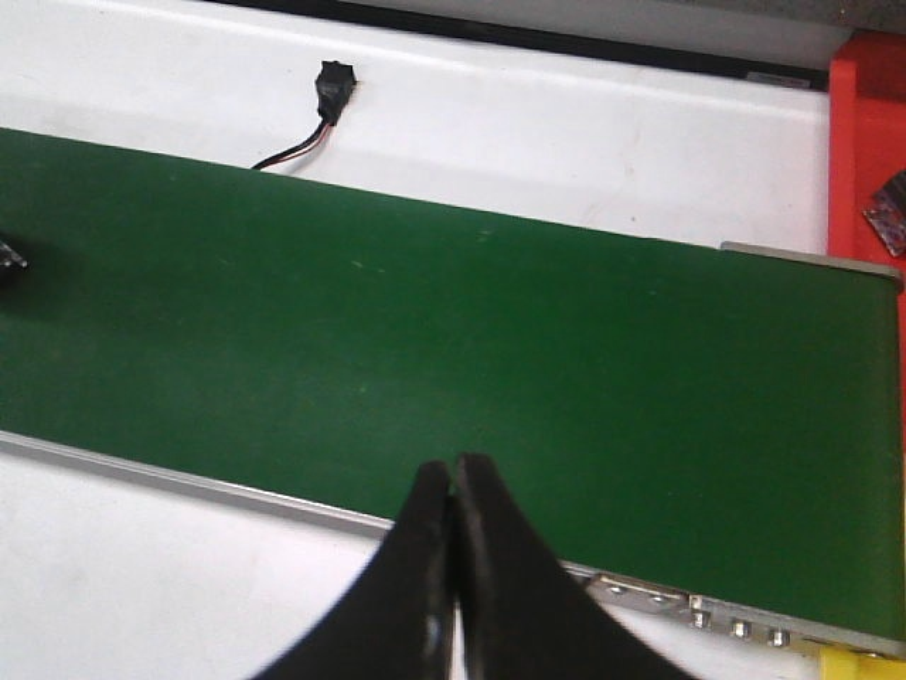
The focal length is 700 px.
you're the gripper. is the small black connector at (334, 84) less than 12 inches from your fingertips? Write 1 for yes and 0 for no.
0

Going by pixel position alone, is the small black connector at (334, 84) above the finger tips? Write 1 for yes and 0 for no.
1

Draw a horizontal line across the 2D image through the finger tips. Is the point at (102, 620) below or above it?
below

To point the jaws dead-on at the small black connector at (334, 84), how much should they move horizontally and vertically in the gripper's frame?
3.0 inches to the left; 2.3 inches up

